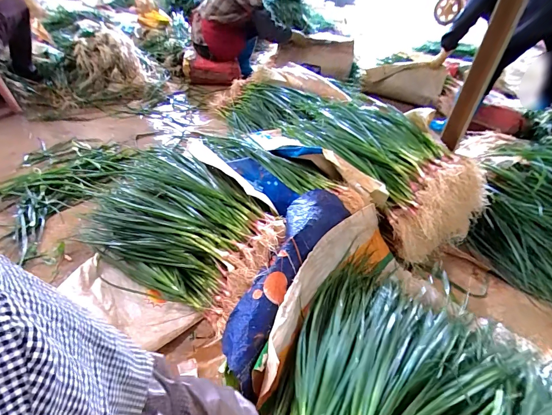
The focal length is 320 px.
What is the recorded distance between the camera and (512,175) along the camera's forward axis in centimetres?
108.1

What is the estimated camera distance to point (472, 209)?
100.5 cm

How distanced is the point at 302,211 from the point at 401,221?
325mm

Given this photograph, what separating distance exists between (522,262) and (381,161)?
53.4 centimetres

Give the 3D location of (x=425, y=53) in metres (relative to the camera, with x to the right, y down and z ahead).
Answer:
(0.956, -0.977, 2.025)

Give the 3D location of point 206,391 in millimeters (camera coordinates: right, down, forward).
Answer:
(-86, 228, 394)

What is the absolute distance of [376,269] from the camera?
0.921m

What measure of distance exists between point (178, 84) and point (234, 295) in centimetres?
160.3

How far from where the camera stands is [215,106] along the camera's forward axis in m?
1.806

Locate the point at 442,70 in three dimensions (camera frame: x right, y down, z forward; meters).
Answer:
(1.063, -0.874, 2.028)

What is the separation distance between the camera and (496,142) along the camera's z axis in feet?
3.963

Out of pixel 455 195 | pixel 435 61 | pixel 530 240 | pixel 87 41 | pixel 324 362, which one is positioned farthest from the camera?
pixel 435 61

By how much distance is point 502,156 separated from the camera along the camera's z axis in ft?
3.675

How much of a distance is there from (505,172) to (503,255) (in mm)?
291

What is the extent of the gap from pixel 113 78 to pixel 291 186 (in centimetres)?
135.2

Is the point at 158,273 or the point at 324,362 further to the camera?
the point at 158,273

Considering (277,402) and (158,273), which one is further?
(158,273)

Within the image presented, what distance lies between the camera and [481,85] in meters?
0.968

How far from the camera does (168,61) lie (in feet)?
6.213

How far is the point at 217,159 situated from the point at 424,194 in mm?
639

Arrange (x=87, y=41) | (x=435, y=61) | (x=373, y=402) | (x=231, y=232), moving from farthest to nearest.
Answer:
1. (x=435, y=61)
2. (x=87, y=41)
3. (x=231, y=232)
4. (x=373, y=402)

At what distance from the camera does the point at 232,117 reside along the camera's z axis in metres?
1.723
